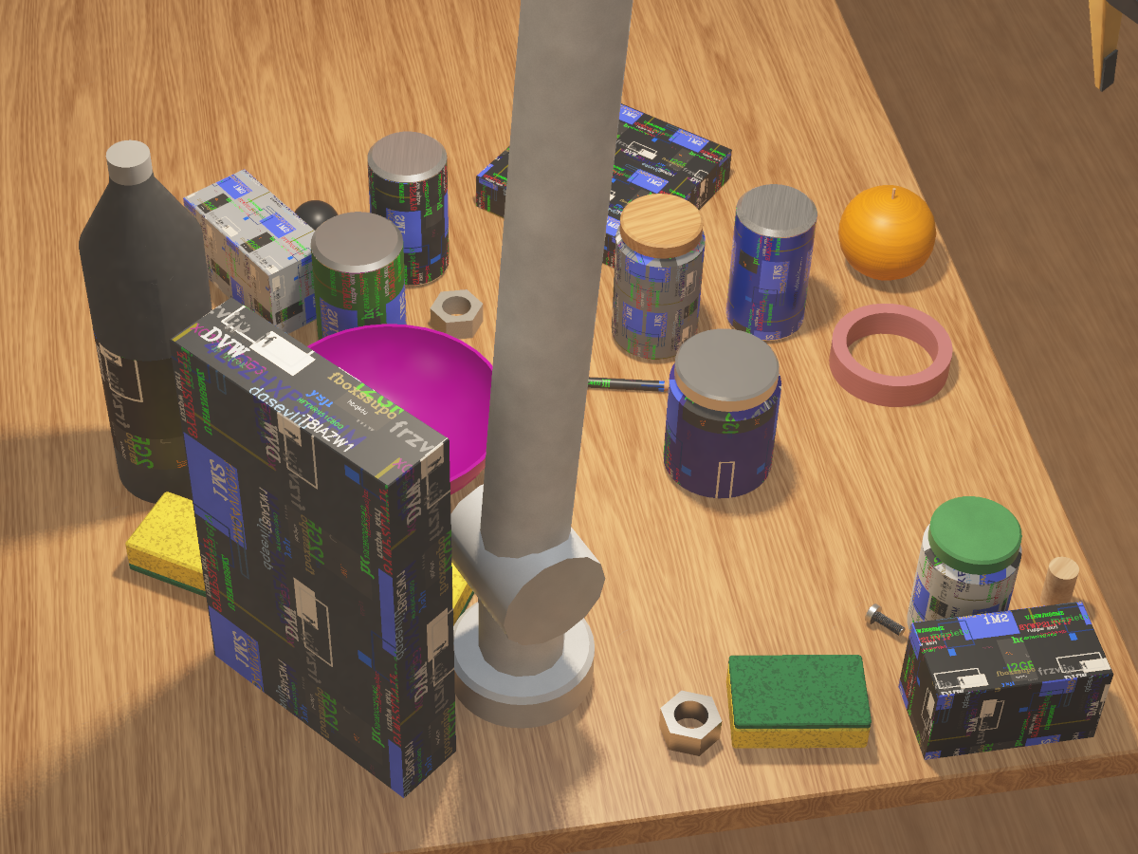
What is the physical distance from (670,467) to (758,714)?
0.256 metres

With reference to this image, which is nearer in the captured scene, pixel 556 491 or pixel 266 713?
pixel 556 491

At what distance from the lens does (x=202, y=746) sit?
1.575 m

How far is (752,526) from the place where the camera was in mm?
1732

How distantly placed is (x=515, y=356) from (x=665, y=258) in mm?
428

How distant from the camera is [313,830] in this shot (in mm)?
1527

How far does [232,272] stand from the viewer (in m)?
1.868

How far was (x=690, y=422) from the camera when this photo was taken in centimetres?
169.7

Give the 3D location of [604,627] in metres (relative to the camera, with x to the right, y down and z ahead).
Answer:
(0.026, 0.149, 1.658)

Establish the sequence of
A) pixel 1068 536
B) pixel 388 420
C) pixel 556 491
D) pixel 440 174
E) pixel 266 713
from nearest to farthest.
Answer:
pixel 388 420
pixel 556 491
pixel 266 713
pixel 1068 536
pixel 440 174

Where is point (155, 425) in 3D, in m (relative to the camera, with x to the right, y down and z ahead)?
(-0.309, -0.001, 1.671)

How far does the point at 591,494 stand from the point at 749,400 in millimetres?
158

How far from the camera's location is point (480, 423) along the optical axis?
1.772 meters

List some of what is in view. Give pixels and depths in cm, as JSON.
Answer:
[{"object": "can", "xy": [412, 199], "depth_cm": 184.3}]

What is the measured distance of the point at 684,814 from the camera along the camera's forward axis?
154.5 cm

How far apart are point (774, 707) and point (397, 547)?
34.6 cm

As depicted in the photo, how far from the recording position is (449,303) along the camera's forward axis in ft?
6.176

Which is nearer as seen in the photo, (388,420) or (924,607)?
(388,420)
